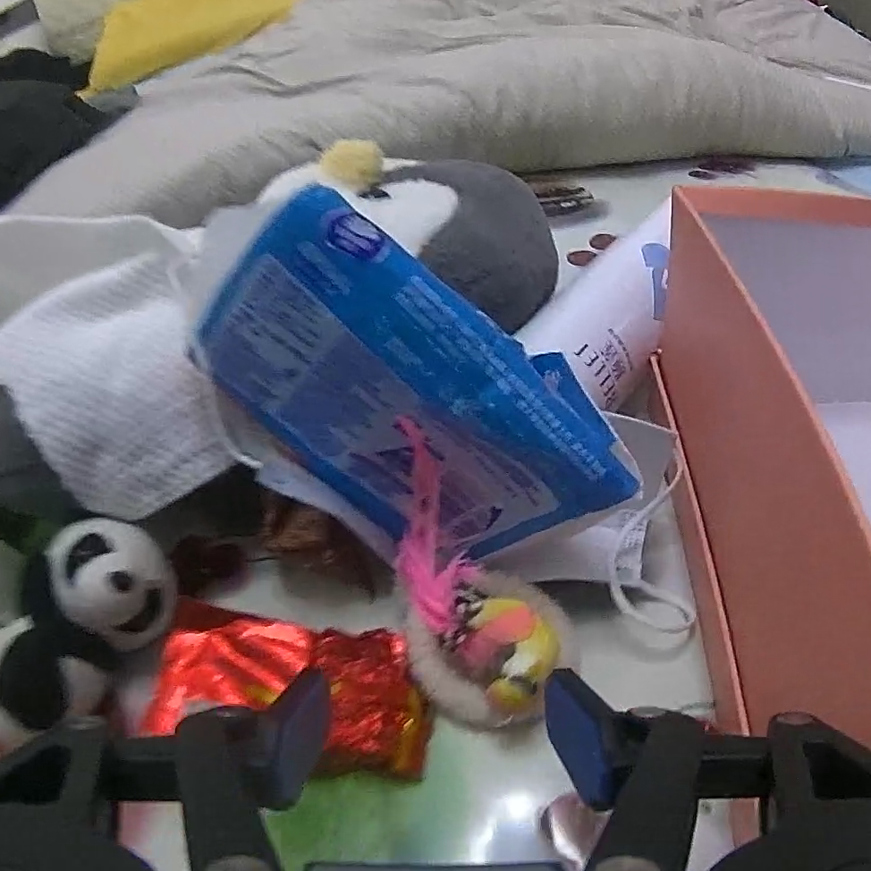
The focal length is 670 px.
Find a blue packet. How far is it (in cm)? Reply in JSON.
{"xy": [326, 332], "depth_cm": 19.8}
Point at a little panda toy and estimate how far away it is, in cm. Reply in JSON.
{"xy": [98, 595], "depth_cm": 22.4}
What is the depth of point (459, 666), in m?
0.23
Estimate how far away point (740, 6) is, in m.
0.78
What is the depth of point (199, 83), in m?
0.67
